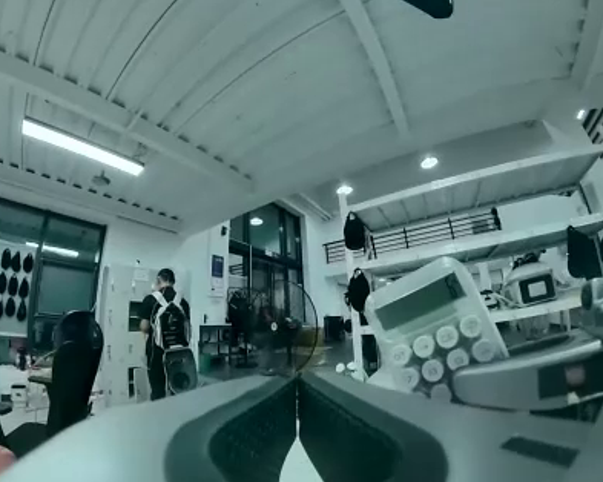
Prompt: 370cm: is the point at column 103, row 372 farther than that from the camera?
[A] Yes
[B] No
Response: B

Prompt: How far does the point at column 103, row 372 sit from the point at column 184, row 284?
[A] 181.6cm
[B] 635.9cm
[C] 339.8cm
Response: A

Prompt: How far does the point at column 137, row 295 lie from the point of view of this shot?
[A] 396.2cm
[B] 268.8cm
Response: B

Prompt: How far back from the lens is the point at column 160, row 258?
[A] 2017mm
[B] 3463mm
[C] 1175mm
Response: B

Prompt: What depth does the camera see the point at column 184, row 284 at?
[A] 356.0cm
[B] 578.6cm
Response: A

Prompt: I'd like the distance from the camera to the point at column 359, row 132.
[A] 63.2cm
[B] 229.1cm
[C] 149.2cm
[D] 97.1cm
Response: B

